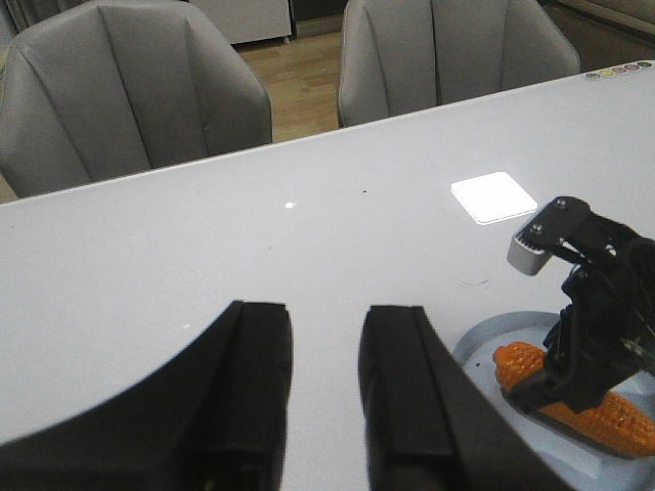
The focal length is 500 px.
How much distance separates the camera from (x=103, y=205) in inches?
28.95

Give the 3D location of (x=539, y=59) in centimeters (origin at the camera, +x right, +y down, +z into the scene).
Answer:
(40.0, -30.9, 95.8)

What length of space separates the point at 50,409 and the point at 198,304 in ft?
0.557

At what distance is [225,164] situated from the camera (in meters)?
0.797

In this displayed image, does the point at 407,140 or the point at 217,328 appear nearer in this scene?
the point at 217,328

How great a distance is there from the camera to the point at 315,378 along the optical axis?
19.02 inches

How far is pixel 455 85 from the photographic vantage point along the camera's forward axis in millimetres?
1034

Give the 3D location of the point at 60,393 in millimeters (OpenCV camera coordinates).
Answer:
(-261, 166, 494)

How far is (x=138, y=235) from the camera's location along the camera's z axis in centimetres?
67.3

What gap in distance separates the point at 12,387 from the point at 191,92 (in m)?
0.645

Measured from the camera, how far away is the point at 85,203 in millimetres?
743

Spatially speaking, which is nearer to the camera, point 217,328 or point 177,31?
point 217,328

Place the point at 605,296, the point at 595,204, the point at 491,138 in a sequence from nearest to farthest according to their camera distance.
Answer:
the point at 605,296 < the point at 595,204 < the point at 491,138

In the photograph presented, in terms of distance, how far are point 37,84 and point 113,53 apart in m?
0.146

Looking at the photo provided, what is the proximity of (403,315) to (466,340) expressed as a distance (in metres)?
0.408

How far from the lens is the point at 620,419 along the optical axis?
39.7 centimetres

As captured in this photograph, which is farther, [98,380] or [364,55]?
[364,55]

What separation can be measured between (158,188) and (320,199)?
0.827ft

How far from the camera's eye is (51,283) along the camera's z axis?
614 millimetres

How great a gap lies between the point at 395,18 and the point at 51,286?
0.751m

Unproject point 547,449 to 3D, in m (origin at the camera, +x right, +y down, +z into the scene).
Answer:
(0.179, 0.186, 0.415)

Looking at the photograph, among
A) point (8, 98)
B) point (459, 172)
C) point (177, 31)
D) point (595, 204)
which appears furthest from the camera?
point (177, 31)

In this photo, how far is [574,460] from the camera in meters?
0.406
